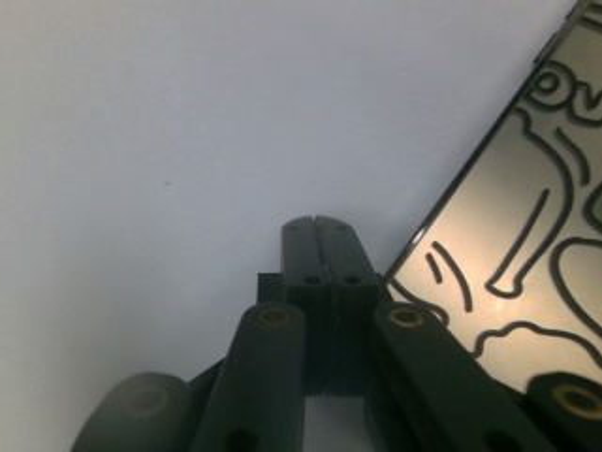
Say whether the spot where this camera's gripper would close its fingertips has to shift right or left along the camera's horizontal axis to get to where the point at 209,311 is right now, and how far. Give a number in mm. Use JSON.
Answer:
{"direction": "left", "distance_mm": 29}

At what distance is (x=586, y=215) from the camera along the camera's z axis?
10.4 cm

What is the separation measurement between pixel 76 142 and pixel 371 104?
0.324ft

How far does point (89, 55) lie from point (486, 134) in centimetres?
13.5

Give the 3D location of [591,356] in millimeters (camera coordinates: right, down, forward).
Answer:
(67, 30, 97)

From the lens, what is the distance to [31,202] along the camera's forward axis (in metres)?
0.131

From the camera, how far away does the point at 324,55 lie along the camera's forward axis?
133mm

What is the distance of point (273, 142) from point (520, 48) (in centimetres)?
7.9

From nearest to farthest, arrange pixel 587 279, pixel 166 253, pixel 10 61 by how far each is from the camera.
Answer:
pixel 587 279
pixel 166 253
pixel 10 61

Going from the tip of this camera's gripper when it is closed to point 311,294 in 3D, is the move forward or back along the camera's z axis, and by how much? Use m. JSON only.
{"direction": "back", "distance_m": 0.038}

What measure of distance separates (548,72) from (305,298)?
3.66 inches

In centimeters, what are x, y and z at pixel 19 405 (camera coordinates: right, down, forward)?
(-8.3, 5.3, 11.6)

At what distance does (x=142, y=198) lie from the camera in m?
0.127

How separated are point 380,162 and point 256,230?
4.2 cm

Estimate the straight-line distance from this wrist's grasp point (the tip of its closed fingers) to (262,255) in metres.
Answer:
0.015

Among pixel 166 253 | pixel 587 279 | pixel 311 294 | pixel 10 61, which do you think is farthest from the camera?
pixel 10 61

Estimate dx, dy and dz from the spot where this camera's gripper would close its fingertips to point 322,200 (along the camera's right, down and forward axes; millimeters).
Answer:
(4, -14, 8)

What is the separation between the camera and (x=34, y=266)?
125mm

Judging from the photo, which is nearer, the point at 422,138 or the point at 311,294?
the point at 311,294

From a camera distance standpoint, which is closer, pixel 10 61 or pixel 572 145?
pixel 572 145

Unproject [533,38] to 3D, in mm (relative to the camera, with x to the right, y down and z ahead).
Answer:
(70, -56, 126)

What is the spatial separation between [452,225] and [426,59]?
5.5 cm

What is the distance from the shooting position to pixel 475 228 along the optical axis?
4.24 inches

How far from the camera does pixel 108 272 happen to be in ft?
0.401

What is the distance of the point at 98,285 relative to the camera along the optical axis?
0.122 m

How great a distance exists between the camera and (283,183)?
0.123m
